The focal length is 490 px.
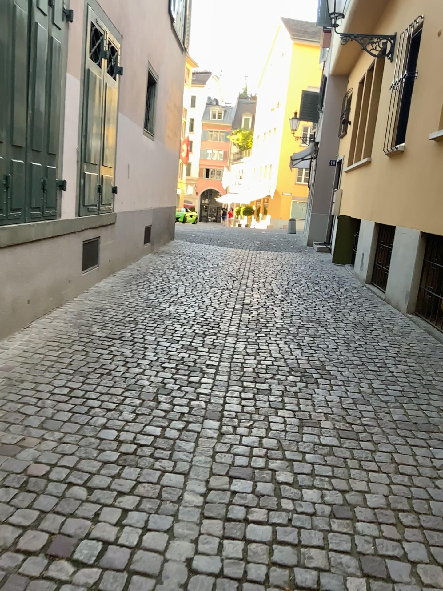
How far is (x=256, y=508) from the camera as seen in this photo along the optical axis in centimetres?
201

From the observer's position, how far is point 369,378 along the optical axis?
362cm

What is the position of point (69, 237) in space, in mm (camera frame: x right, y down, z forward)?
(-1511, -511, 4875)

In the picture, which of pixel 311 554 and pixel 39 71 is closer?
pixel 311 554

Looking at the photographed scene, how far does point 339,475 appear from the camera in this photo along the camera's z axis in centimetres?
228

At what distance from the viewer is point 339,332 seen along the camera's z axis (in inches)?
189

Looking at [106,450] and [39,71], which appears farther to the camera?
[39,71]

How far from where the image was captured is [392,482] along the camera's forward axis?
2.25m

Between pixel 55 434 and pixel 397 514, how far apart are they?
162 cm

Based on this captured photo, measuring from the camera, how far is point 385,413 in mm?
3010

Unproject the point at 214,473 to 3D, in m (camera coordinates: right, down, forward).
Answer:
(-0.03, 0.85, 2.25)

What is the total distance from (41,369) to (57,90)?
2.41 m

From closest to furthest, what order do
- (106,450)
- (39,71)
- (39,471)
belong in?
(39,471), (106,450), (39,71)

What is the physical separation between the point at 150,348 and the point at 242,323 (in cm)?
125

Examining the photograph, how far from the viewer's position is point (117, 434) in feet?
8.21

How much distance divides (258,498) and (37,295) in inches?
113

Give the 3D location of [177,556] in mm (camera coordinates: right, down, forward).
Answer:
(-150, 932, 1703)

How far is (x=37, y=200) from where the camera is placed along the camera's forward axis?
4.05 meters

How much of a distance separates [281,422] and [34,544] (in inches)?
58.8

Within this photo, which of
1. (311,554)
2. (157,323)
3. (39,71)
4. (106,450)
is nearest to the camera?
(311,554)

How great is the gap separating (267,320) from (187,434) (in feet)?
8.28

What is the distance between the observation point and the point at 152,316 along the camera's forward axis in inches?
186

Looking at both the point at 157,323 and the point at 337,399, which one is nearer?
the point at 337,399
